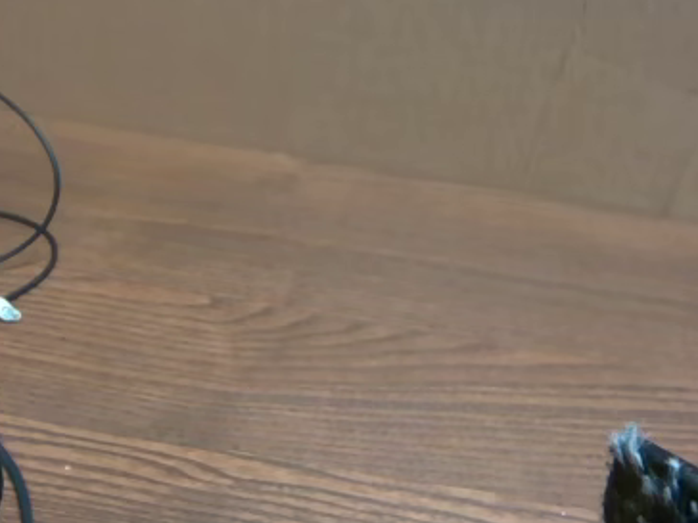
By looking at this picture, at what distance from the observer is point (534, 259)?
51.3 centimetres

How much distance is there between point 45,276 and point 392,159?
347 mm

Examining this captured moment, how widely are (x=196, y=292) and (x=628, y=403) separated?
0.273m

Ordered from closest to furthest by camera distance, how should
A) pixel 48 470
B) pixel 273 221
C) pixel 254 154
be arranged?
pixel 48 470, pixel 273 221, pixel 254 154

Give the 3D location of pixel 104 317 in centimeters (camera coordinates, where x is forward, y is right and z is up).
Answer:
(36.6, -14.7, -3.3)

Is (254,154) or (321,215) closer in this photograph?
(321,215)

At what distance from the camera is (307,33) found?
559mm

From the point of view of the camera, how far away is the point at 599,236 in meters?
0.567

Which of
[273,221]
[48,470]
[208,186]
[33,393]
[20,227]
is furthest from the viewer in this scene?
[208,186]

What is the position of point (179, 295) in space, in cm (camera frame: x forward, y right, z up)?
(39.7, -10.9, -2.2)

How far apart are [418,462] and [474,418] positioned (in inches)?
1.94

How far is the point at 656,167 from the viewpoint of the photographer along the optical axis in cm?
61.0

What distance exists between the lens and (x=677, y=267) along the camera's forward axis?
54.0 cm

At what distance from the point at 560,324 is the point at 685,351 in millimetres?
85

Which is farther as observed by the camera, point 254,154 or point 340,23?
point 254,154

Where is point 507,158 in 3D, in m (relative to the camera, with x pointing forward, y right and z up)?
(0.611, 0.153, 0.101)

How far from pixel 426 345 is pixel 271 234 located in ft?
0.509

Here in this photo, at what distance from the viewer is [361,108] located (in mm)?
592

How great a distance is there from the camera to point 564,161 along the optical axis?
0.611m

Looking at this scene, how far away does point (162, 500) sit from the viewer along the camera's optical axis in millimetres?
271

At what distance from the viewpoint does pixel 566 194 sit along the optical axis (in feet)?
2.060

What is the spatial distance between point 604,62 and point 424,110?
0.163 m
